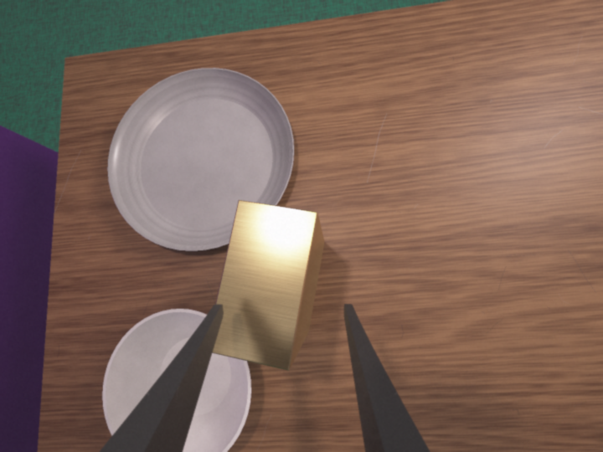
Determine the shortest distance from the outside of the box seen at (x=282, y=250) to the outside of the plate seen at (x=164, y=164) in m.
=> 0.014
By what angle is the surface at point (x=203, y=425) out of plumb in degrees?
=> 39
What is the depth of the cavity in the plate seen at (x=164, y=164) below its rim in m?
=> 0.018
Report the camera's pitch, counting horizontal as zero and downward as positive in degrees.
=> 78
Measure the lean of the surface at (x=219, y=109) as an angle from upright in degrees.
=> 90
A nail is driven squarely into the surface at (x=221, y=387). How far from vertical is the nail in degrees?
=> 0
